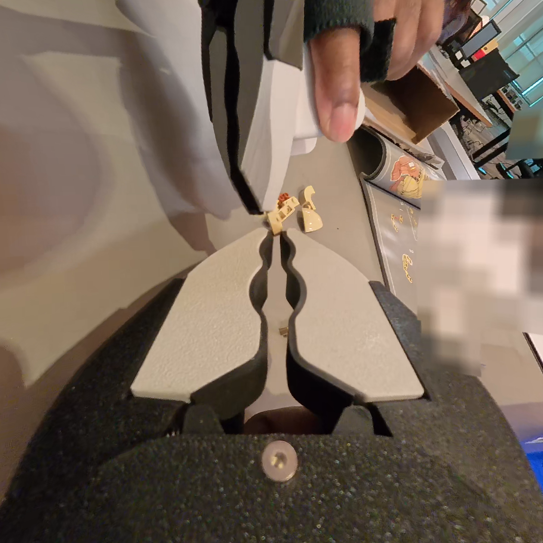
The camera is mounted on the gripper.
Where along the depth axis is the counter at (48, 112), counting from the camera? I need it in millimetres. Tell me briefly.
The depth is 163 millimetres.
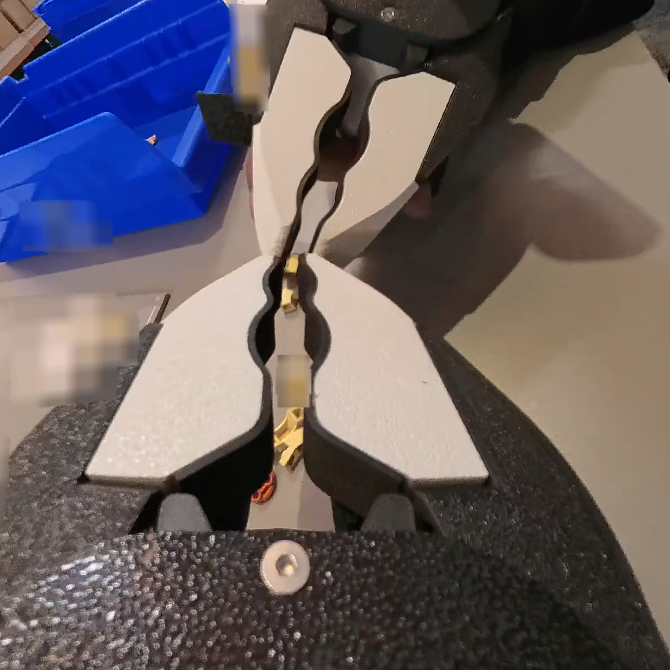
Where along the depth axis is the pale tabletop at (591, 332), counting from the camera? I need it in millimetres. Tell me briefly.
The depth is 175 millimetres.
